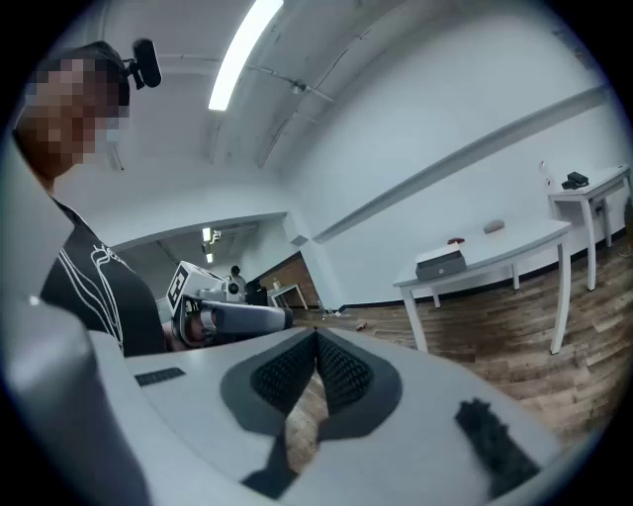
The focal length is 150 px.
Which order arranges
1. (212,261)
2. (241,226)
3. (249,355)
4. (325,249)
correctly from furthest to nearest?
1. (212,261)
2. (241,226)
3. (325,249)
4. (249,355)

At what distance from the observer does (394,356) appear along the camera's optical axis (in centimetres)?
6.2

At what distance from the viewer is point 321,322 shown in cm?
250.6

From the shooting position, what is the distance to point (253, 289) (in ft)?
6.69

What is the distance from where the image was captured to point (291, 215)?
2.57m

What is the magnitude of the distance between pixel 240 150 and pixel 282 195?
106.8cm

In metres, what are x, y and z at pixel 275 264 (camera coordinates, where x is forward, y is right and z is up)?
(3.905, -1.140, -0.331)

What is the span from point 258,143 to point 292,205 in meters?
1.23

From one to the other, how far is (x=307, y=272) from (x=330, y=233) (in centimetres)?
116.4

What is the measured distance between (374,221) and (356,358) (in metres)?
2.00

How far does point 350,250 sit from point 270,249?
241.3 centimetres

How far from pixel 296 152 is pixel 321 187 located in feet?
2.87

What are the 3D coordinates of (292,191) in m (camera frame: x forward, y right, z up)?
(2.609, -0.472, 1.120)

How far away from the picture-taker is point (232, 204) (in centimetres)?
204.9

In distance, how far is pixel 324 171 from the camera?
2.02 m

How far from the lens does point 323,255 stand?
2.66 metres

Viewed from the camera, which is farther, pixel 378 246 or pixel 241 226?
pixel 241 226

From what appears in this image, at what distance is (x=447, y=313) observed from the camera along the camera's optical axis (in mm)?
1222

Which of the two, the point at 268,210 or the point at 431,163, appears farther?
the point at 268,210

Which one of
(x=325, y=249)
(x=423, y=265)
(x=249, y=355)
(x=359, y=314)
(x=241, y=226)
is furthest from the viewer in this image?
(x=241, y=226)

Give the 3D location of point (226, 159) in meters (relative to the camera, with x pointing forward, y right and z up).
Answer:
(2.029, -1.537, 1.549)

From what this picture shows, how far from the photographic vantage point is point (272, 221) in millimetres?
3509

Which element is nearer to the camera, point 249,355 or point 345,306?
point 249,355
